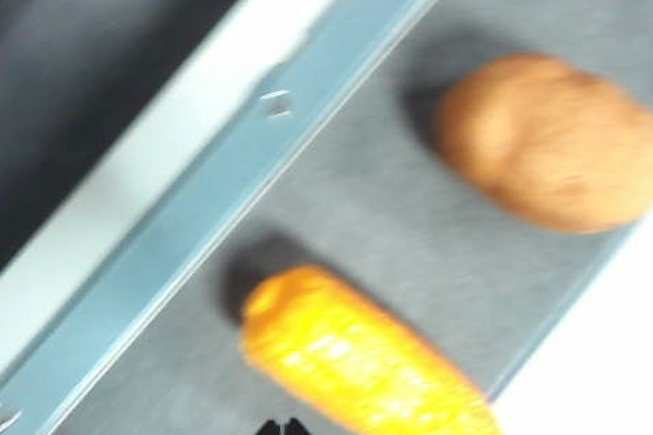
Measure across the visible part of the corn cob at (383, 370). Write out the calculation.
Actual span ≈ 4.4 cm
Edges: (345, 425), (412, 330)
Span in pixels = √((412 - 345)² + (425 - 330)²) = 116 px
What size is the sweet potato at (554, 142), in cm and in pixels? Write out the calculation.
Actual span ≈ 8.2 cm
Edges: (460, 80), (650, 206)
Span in pixels = √((650 - 460)² + (206 - 80)²) = 228 px
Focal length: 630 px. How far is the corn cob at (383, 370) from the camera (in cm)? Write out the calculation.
Distance = focal length × actual span / span in pixels = 630 × 4.4 / 116 = 23.9 cm
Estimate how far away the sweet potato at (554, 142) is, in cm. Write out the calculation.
Distance = focal length × actual span / span in pixels = 630 × 8.2 / 228 = 22.7 cm
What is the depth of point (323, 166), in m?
0.256
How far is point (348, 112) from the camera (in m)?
0.256
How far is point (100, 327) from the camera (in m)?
0.201
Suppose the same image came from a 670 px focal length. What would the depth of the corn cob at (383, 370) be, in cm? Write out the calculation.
Distance = focal length × actual span / span in pixels = 670 × 4.4 / 116 = 25.4 cm
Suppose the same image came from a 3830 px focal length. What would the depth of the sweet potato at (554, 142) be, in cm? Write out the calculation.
Distance = focal length × actual span / span in pixels = 3830 × 8.2 / 228 = 137.7 cm
